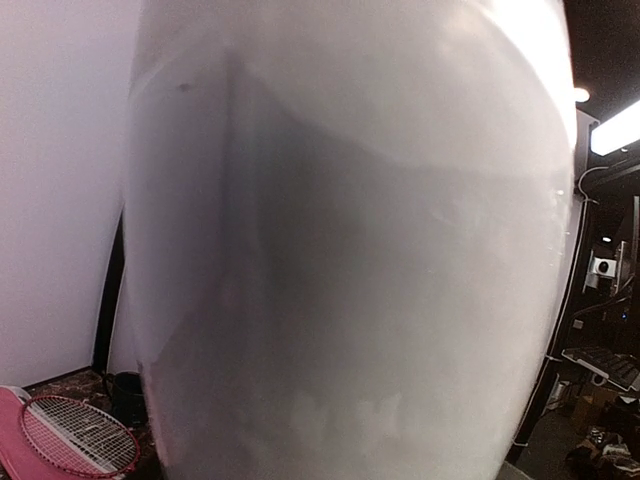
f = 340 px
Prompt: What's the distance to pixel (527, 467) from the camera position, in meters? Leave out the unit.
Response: 1.924

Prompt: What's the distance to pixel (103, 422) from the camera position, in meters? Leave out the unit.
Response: 0.518

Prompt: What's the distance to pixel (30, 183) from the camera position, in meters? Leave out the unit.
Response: 0.467

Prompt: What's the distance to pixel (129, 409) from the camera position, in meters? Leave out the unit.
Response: 0.551

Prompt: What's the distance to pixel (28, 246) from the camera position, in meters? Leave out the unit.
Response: 0.495

